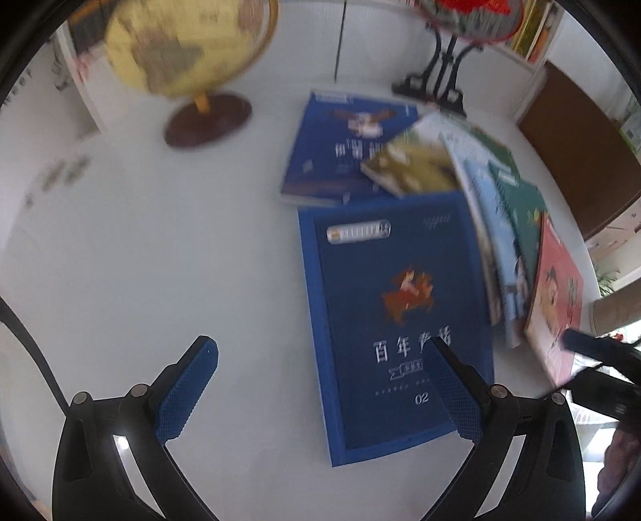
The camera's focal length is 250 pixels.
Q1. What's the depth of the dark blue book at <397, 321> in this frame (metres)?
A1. Close to 0.191 m.

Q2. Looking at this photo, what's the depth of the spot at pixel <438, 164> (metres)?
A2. Maybe 0.247 m.

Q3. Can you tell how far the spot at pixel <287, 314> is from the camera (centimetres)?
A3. Depth: 20.1 cm.

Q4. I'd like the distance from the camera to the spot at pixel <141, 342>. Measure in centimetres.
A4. It's roughly 17.8 cm from the lens.

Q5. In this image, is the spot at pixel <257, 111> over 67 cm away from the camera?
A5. Nope

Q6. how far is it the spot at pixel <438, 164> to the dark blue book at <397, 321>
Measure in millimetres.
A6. They're about 191 mm apart.

